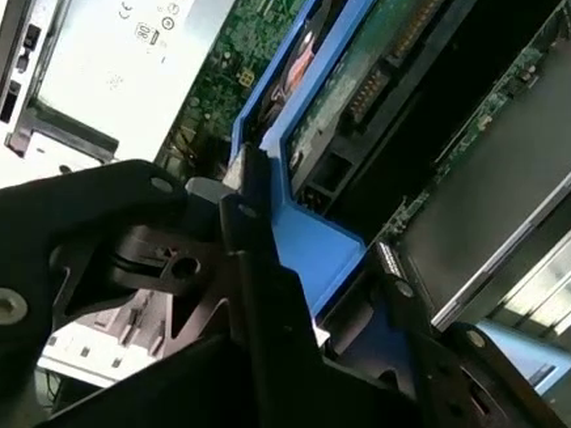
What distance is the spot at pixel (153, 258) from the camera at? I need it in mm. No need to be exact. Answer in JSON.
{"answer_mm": 103}
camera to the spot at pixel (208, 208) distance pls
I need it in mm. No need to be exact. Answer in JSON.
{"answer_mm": 115}
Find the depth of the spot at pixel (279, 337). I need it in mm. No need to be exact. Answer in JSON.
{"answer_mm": 80}
